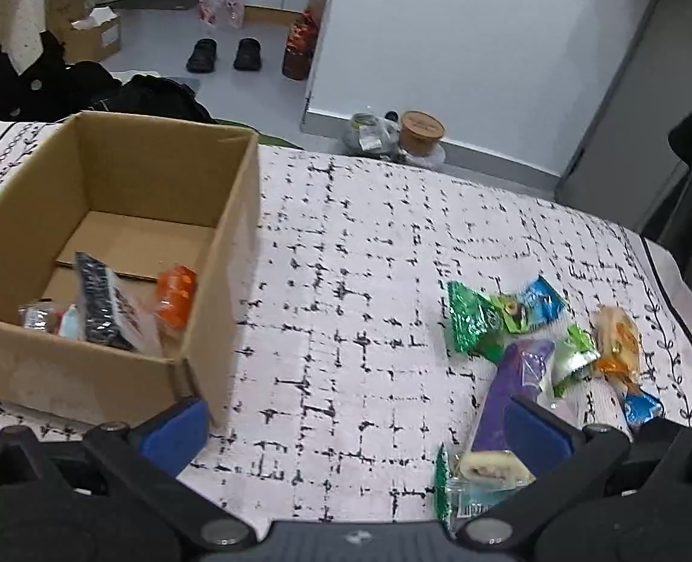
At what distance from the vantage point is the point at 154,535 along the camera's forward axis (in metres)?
0.054

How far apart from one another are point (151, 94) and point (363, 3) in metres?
0.646

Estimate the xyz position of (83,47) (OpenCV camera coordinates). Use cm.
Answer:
(-108.5, -96.7, 144.6)

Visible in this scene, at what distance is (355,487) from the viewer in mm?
254

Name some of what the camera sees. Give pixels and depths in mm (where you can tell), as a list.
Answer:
- orange pack [176,295]: 281 mm
- bedspread [363,264]: 378 mm
- black pack [103,306]: 208 mm
- green pack [469,320]: 314 mm
- cardboard box [30,367]: 181 mm
- long purple-wrapped roll [504,395]

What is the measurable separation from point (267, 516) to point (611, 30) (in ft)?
5.025

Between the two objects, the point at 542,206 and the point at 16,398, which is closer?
the point at 16,398

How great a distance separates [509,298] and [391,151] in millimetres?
1015

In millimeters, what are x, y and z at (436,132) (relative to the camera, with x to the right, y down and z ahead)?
(268, -443, 1279)

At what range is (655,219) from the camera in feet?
2.043

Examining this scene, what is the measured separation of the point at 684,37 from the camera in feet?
2.805

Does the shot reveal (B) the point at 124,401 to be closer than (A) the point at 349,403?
Yes

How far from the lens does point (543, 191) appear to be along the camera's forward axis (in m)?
1.529

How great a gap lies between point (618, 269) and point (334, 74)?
112.7 centimetres

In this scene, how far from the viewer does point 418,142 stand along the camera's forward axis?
4.198ft

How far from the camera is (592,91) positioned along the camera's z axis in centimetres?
124.3

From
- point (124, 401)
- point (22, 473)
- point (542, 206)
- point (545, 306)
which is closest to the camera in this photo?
point (22, 473)

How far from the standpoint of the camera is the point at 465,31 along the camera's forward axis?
1165 millimetres
